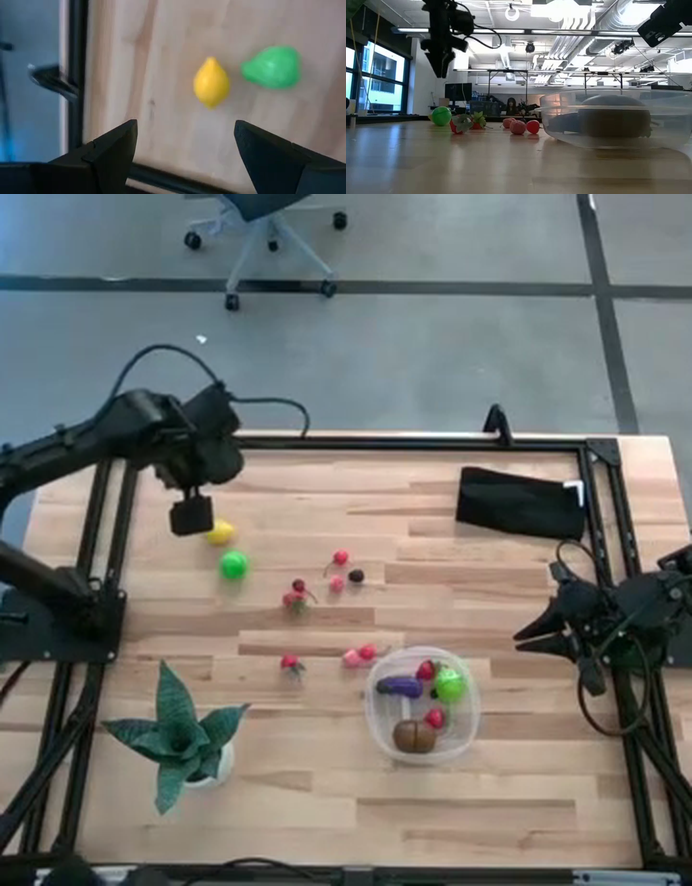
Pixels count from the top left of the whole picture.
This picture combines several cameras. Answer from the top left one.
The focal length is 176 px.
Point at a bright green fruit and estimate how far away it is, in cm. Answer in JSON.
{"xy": [270, 67], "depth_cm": 18.2}
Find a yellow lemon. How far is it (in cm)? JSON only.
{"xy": [211, 83], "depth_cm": 20.7}
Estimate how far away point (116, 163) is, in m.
0.07
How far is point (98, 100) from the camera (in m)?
0.29
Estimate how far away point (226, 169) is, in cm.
28.0
